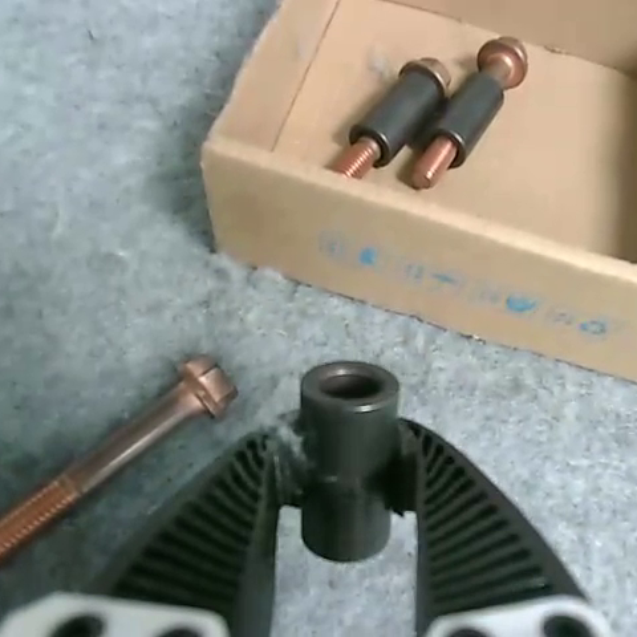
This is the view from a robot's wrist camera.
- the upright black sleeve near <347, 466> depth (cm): 10.9
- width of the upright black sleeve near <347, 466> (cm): 1.8
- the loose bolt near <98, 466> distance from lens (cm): 15.1
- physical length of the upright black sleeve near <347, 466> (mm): 39
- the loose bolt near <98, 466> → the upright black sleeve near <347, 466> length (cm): 7.8
